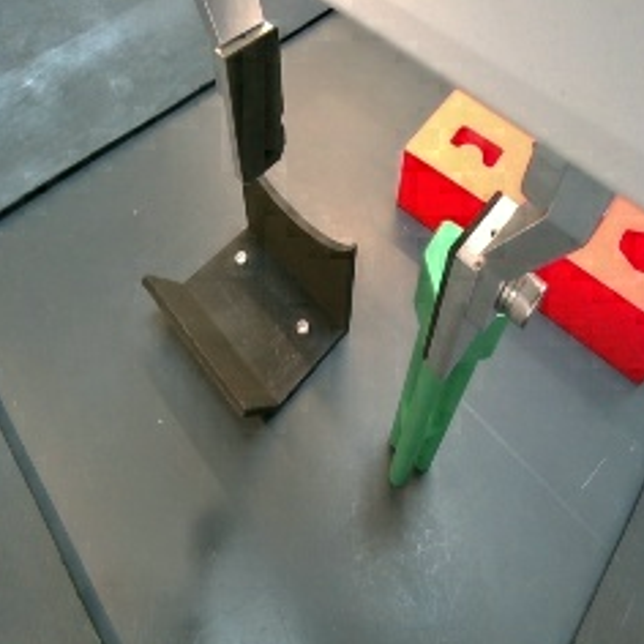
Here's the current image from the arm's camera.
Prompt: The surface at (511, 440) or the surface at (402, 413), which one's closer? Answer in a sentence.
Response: Between the surface at (402, 413) and the surface at (511, 440), the one closer to the camera is the surface at (402, 413).

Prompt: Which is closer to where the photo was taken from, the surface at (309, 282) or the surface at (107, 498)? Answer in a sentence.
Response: Looking at the surface at (309, 282) and the surface at (107, 498), what sits nearer the lens is the surface at (107, 498).

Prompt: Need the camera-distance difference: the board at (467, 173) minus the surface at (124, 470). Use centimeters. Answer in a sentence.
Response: Relative to the surface at (124, 470), the board at (467, 173) is further back by 6.2 cm.

